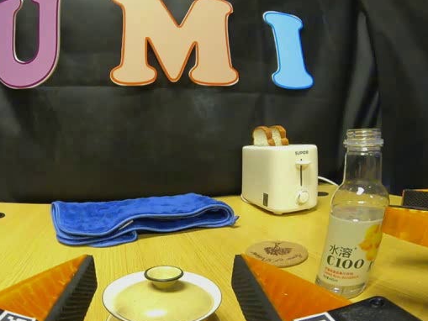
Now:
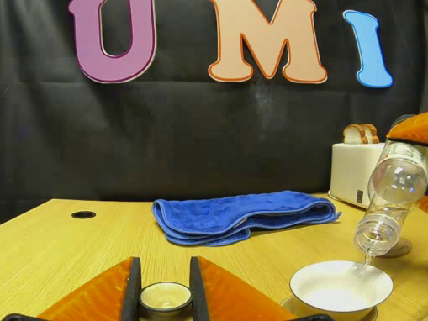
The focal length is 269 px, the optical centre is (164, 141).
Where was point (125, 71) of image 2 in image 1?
[32, 77]
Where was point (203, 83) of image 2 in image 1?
[108, 87]
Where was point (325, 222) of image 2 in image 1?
[222, 226]
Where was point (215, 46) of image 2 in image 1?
[119, 50]
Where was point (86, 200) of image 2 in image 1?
[1, 202]
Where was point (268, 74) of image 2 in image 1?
[173, 77]
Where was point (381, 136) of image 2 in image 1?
[292, 138]
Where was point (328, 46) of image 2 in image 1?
[242, 48]
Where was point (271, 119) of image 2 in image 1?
[176, 122]
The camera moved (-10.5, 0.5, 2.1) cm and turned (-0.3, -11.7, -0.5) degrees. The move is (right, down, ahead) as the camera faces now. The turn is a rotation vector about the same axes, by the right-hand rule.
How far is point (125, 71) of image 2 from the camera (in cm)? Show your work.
In image 1: (32, 77)
Lens distortion: too large to triangulate
Estimated depth: about 65.0 cm
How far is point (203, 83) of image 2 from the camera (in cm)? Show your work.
In image 1: (108, 87)
Lens distortion: too large to triangulate
Estimated depth: about 65.5 cm
